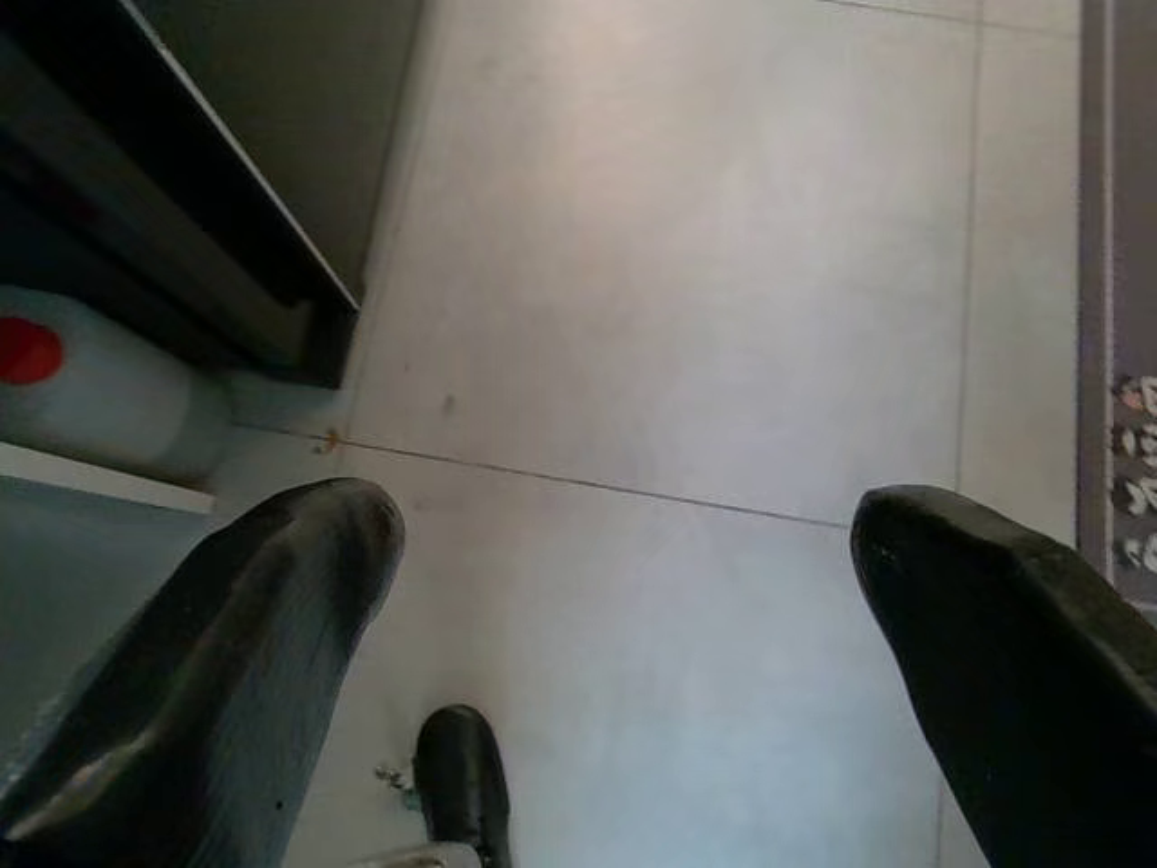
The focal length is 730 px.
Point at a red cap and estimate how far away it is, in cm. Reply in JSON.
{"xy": [29, 348], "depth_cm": 45.6}
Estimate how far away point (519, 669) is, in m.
0.650
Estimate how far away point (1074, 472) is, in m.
0.686
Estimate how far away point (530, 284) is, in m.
0.711
